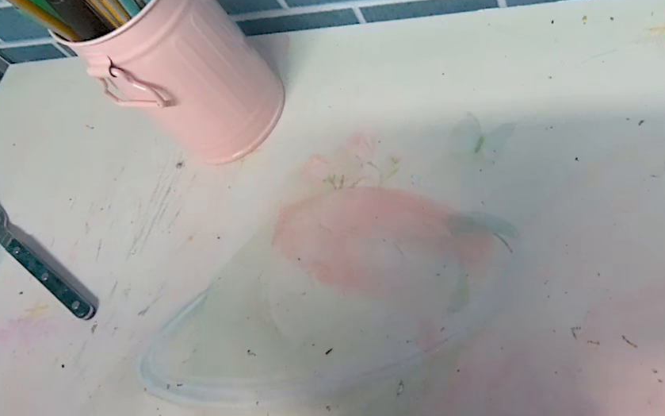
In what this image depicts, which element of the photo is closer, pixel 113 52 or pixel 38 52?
pixel 113 52

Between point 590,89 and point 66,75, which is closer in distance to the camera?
point 590,89

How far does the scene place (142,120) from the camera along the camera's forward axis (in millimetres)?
569

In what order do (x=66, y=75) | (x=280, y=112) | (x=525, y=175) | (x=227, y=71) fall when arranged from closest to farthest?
1. (x=525, y=175)
2. (x=227, y=71)
3. (x=280, y=112)
4. (x=66, y=75)

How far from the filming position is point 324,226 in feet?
1.338

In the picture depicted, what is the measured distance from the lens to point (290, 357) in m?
0.368

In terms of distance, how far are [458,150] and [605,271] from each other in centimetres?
13.8

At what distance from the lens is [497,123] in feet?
1.242

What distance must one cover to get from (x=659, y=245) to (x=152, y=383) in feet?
1.151

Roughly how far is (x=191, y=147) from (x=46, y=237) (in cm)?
15.9

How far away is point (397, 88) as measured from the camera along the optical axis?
441 mm

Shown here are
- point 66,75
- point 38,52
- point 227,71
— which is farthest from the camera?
point 38,52

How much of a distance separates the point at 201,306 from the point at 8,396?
0.166 metres

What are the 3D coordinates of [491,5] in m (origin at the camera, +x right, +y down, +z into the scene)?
(0.131, -0.154, 0.449)

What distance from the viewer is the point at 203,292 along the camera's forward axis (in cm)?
43.2

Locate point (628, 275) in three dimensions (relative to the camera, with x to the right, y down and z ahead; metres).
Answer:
(0.169, 0.034, 0.278)

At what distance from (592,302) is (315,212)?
212mm

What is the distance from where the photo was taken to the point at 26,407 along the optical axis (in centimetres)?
46.1

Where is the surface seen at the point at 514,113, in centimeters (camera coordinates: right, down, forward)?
(12.8, -6.4, 37.6)

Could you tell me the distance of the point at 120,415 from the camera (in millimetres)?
413

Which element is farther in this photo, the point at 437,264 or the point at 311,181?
the point at 311,181

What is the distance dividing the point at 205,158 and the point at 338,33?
0.147 metres

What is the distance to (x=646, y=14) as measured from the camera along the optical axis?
36.1cm
